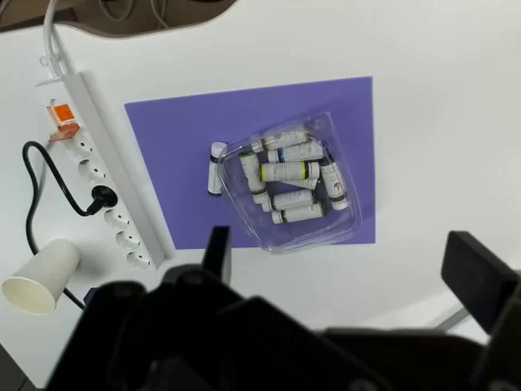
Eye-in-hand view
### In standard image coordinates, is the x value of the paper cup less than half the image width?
yes

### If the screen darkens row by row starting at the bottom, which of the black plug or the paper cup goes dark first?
the paper cup

